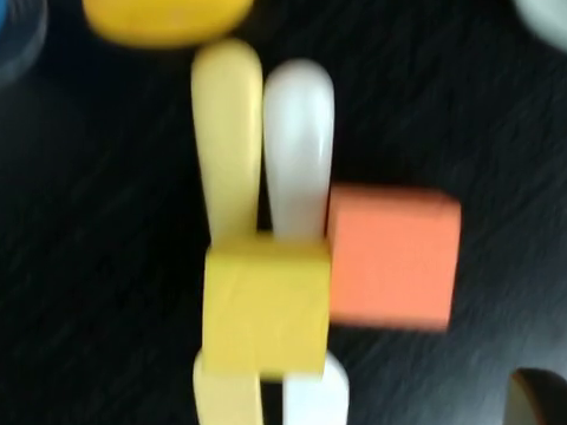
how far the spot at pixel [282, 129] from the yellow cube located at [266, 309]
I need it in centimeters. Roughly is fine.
6 centimetres
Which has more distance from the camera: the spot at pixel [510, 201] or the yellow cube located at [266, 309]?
the spot at pixel [510, 201]
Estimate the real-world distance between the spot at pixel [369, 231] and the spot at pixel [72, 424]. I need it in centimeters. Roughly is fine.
13 centimetres
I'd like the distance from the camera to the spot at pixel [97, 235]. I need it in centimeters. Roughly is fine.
24 centimetres
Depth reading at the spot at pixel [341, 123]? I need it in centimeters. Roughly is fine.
24 centimetres
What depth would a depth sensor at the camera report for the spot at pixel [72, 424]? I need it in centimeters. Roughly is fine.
25 centimetres
